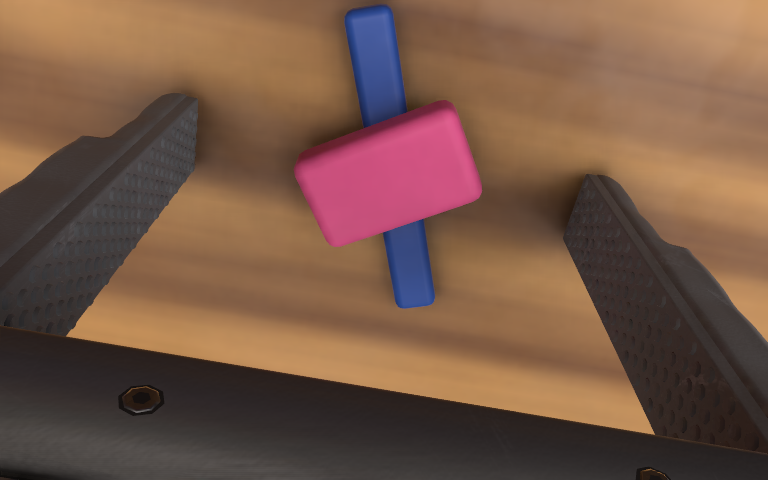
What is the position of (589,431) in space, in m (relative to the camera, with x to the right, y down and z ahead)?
(0.025, 0.024, 0.081)

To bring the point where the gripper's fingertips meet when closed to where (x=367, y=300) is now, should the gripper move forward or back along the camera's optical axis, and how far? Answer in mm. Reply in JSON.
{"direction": "forward", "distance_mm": 26}

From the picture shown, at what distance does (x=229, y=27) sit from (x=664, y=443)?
0.529 ft

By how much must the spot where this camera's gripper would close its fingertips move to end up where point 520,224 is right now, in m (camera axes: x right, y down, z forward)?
(0.044, 0.017, 0.010)

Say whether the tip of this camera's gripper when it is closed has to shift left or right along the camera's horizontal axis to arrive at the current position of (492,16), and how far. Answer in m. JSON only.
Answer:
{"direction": "right", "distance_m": 0.030}

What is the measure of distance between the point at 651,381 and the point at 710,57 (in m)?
0.104

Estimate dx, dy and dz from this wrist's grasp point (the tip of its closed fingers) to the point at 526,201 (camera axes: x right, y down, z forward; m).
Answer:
(0.045, 0.009, 0.007)

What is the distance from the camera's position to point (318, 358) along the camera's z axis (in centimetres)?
24.5

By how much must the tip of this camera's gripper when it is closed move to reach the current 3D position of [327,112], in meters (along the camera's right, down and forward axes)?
(-0.019, -0.017, -0.006)

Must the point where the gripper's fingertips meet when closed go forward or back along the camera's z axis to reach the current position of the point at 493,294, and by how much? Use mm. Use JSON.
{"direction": "forward", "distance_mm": 23}

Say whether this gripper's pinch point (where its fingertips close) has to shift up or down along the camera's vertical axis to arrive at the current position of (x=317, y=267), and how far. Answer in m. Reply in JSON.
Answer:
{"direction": "down", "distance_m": 0.031}

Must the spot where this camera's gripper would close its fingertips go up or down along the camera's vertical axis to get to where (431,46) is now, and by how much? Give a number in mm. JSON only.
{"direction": "up", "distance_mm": 35}

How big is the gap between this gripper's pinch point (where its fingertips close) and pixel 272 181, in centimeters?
3.8

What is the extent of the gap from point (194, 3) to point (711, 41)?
5.89 inches

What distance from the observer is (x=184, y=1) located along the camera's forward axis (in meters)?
0.188

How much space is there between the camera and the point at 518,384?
0.248m

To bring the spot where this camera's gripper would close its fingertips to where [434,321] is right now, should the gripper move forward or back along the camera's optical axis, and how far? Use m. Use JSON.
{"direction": "forward", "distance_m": 0.029}

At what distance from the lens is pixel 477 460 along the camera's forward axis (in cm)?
7.3

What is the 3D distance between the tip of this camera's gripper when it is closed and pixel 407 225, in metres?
0.018

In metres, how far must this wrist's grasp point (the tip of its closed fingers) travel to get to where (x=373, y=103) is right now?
0.024
